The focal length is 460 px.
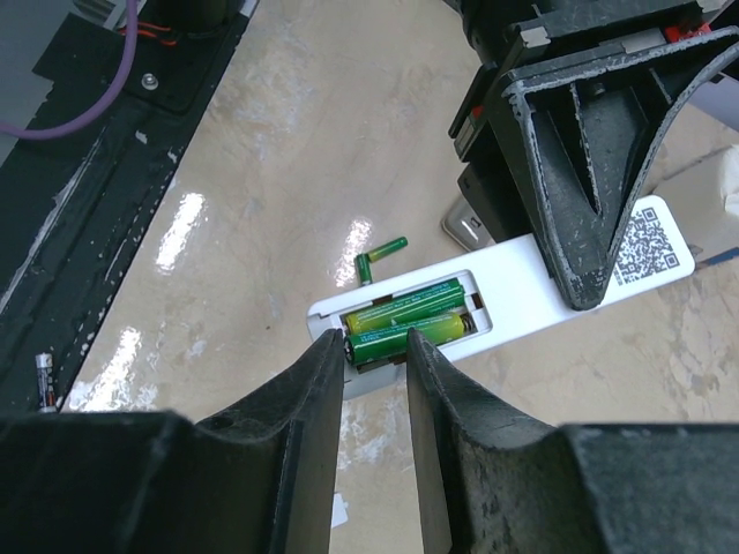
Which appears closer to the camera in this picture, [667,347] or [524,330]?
[524,330]

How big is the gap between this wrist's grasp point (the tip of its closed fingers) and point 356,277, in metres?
0.274

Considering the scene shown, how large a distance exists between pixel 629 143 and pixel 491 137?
0.172 feet

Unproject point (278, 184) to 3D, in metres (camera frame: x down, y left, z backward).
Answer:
(-0.092, 0.092, -0.418)

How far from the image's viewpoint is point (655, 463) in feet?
0.104

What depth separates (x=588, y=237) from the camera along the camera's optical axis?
16.2 cm

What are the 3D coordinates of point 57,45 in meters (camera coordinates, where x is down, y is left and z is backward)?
(-0.199, 0.268, -0.374)

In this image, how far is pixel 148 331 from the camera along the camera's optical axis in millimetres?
356

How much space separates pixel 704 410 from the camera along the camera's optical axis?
20.76 inches

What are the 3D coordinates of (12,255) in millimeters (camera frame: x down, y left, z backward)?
(-21, 270, -331)

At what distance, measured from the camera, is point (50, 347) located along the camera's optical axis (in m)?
0.329

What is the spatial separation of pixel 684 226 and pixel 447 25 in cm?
35.4

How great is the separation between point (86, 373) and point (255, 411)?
32.6cm

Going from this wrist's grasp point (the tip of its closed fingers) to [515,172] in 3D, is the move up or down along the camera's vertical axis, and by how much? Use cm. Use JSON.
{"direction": "up", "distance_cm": 5.9}

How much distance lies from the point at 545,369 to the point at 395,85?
339 mm

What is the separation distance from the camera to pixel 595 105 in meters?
0.171

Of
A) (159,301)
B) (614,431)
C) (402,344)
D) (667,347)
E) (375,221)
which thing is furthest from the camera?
(667,347)

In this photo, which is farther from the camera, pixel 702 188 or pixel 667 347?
pixel 667 347

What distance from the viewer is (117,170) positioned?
1.218 feet

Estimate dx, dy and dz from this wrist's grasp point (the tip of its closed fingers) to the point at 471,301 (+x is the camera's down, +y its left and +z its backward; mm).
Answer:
(-11, -35, -14)

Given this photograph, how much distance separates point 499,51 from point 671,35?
0.065 meters

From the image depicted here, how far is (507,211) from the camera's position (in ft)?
0.632

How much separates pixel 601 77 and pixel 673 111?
3.1 centimetres

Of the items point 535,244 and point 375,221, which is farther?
point 375,221

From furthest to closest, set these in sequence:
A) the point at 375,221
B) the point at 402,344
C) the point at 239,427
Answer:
1. the point at 375,221
2. the point at 402,344
3. the point at 239,427

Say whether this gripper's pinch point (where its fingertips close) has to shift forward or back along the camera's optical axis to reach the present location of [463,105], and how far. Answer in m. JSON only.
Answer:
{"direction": "forward", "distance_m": 0.043}

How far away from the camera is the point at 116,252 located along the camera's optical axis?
35.9 cm
